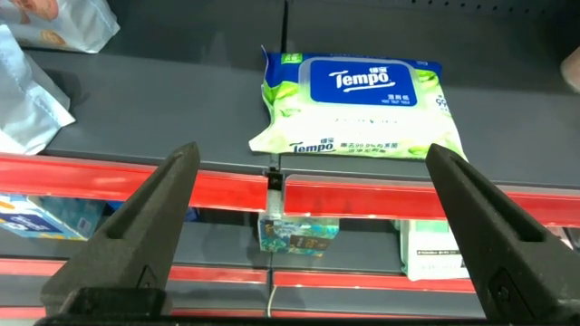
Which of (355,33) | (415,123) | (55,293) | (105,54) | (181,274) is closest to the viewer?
(55,293)

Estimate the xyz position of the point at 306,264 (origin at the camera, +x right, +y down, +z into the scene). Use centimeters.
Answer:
(3.8, 22.1, 65.0)

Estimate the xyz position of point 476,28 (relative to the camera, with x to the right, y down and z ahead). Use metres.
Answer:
(0.272, -0.196, 0.434)

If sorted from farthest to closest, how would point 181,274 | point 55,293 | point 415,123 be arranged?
point 181,274, point 415,123, point 55,293

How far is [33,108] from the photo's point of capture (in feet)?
0.846

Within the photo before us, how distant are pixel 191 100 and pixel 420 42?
1.035 feet

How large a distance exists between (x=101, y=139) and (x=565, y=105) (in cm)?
52.7

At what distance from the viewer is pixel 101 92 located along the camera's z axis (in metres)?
0.319

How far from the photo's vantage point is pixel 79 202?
585 mm

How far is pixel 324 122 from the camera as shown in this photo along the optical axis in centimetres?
26.8

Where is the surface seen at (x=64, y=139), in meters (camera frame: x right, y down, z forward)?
(-0.215, -0.023, 0.285)

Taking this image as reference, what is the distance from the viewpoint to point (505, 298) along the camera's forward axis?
7.7 centimetres

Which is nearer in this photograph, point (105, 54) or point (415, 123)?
point (415, 123)

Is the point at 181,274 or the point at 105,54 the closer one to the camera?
the point at 105,54

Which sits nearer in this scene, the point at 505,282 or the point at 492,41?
the point at 505,282

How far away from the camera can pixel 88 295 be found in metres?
0.062

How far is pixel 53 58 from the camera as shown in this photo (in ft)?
1.111

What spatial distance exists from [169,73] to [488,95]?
0.384 metres

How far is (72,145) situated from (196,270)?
42.6 centimetres

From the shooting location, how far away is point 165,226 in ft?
0.302

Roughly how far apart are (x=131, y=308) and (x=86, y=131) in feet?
0.955

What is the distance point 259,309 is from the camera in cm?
92.5

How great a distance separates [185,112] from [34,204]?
37.7 centimetres
